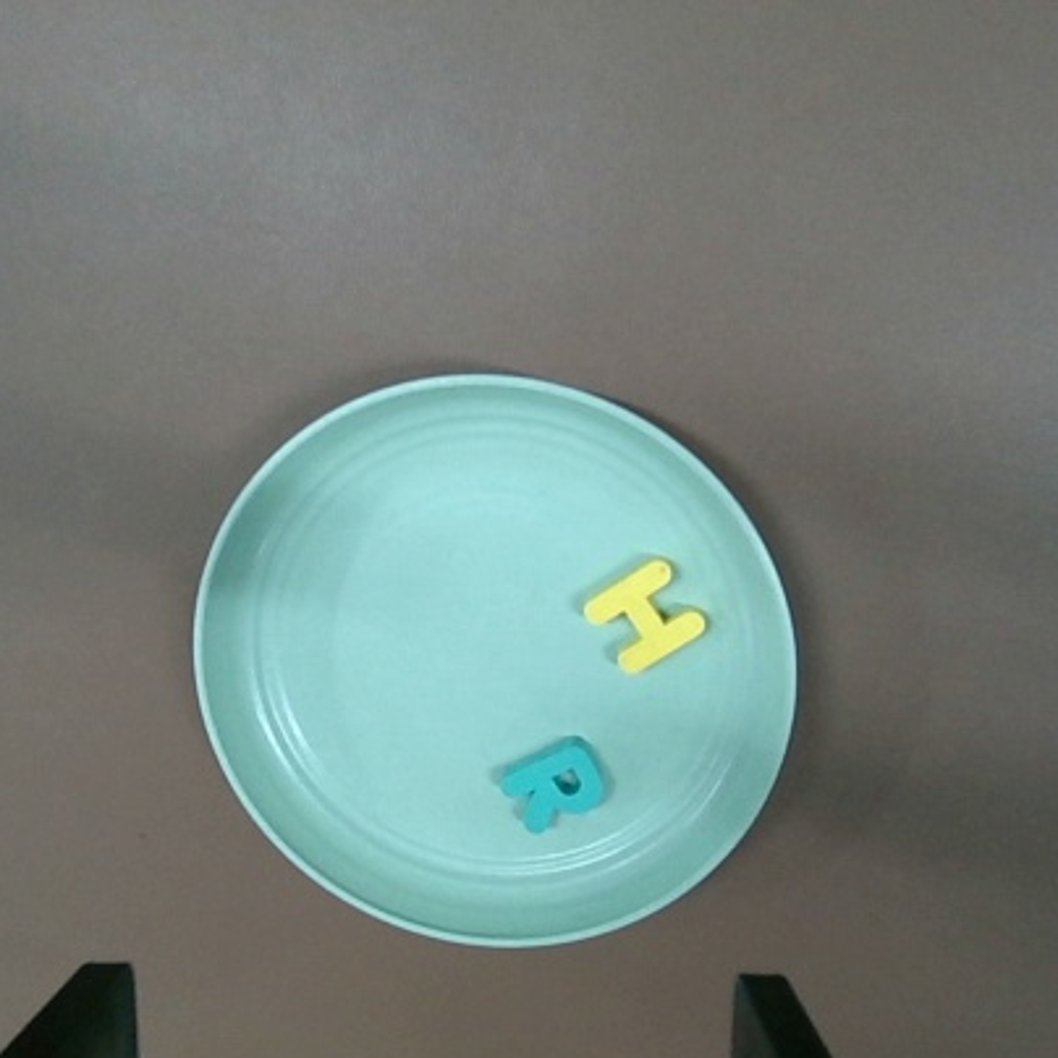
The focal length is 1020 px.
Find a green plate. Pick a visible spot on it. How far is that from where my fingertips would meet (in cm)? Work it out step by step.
Where the fingertips would meet: at (436, 1023), depth: about 16.4 cm
Green plate: at (396, 640), depth: about 35.7 cm
Ahead = object depth - fingertip depth = 35.7 - 16.4 = 19.3 cm
Right of the fingertips: about -2.6 cm
Down from the fingertips: about -6.2 cm
Distance = sqrt(ahead^2 + right^2 + down^2) = sqrt(19.3^2 + (-2.6)^2 + (-6.2)^2) = 20.4 cm
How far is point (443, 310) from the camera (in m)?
0.323
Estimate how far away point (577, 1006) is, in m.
0.399
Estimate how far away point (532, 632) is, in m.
0.349
